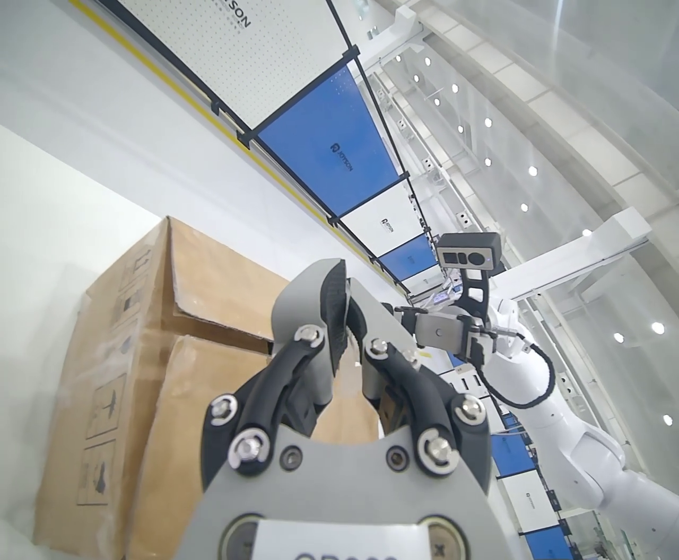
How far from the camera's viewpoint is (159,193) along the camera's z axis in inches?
46.42

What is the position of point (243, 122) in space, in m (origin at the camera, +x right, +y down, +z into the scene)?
(-0.866, -1.337, 2.083)

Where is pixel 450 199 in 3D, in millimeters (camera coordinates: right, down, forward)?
(2727, -2113, 6580)

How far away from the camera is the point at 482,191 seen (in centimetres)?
680.8

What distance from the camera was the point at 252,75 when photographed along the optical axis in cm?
180.5

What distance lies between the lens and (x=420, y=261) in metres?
5.283

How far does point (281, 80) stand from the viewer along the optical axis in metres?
1.894

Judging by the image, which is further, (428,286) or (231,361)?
(428,286)

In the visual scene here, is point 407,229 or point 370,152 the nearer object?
point 370,152

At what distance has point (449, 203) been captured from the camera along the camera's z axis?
6567mm

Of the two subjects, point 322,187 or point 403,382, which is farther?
point 322,187

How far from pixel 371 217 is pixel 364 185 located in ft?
2.049

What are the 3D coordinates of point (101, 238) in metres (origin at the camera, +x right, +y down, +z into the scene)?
(-0.314, -0.053, 0.308)

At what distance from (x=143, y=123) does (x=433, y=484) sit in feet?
6.037

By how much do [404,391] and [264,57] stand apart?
7.877 ft

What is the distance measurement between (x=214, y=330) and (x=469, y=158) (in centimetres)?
838.4

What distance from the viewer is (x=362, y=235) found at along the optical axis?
3.976 metres

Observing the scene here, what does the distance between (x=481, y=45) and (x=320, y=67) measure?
6122 millimetres

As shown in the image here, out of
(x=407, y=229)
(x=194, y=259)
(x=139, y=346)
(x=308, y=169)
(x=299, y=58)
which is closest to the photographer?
(x=139, y=346)

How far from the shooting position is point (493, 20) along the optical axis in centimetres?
498.7

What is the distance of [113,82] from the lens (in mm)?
1171

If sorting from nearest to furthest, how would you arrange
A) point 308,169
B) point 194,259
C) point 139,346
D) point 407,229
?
point 139,346 < point 194,259 < point 308,169 < point 407,229

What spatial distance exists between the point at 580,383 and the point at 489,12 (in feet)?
28.303
